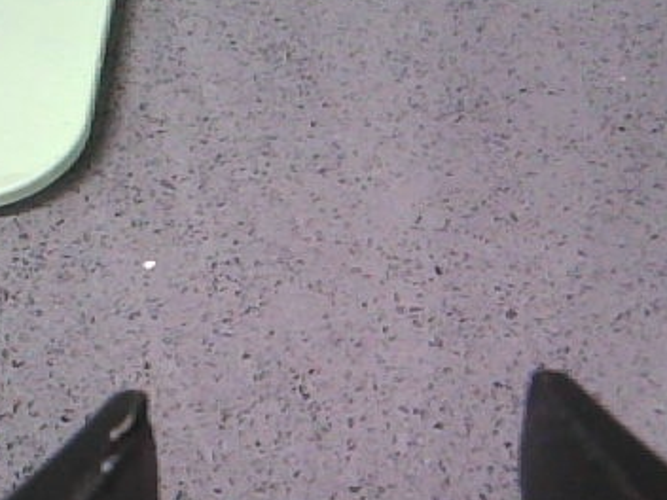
distance camera the surface at 270,110
(Unit: centimeters) Tell me briefly.
=> Its depth is about 34.0 cm.
Please report the distance between the lens and the surface at 343,216. (Unit: centimeters) Tell me briefly.
=> Around 31.3 cm.
Depth estimate for the surface at 12,205, please. (Unit: centimeters) Tell me briefly.
=> About 32.1 cm from the camera.
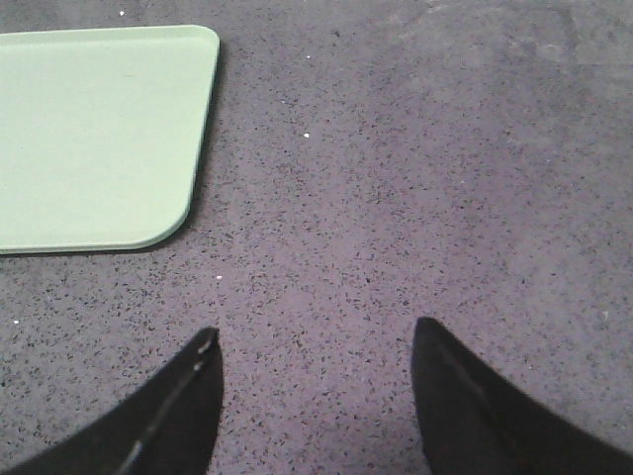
distance camera the surface at 192,170
(Unit: centimeters) Tell me briefly.
=> Its depth is about 35.3 cm.
Please report the distance between the lens and the surface at 157,332. (Unit: centimeters) Tell me briefly.
=> Around 28.8 cm.
Depth estimate for the surface at 626,278, please. (Unit: centimeters) Tell me briefly.
=> About 29.7 cm from the camera.
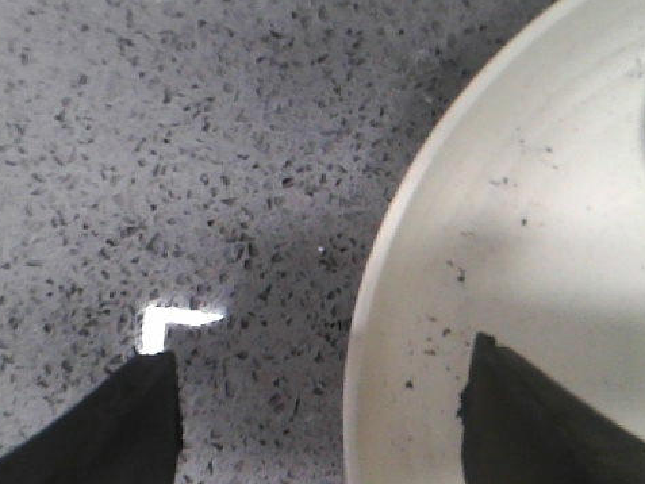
distance camera the surface at 256,245
(Unit: centimeters) Tell me briefly.
=> Its depth is about 15.8 cm.
Please report the distance between the lens and the surface at 160,329. (Unit: centimeters) Tell me briefly.
=> Around 16.1 cm.
Depth estimate for the surface at 360,126, please. (Unit: centimeters) Tell me briefly.
=> About 15.6 cm from the camera.
